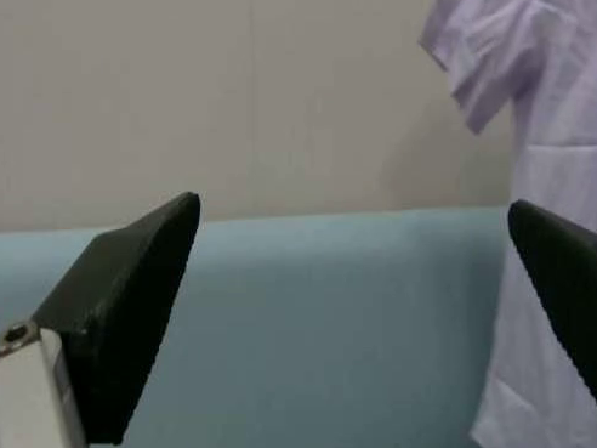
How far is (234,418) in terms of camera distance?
0.668 m

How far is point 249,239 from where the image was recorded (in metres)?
0.628

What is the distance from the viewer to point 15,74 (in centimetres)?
63.7

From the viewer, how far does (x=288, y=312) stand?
2.110 feet

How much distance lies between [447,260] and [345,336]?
0.197 meters

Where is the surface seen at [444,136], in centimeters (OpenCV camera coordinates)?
(27.4, -12.2, 72.2)

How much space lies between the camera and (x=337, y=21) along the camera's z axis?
2.115 ft

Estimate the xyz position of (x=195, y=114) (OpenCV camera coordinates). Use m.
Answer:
(-0.167, -0.134, 0.651)

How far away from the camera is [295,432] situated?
2.233ft

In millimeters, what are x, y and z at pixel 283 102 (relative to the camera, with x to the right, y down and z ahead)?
(-25, -153, 663)

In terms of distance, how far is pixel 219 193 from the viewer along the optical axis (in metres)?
0.695

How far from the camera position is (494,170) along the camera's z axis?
0.750m

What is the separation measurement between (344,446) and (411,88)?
19.23 inches

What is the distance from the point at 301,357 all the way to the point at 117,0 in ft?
1.710

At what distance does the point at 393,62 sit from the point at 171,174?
0.406 meters

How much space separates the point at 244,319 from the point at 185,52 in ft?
1.099

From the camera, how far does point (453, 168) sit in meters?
0.740

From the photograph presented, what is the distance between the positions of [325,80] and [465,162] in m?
0.299
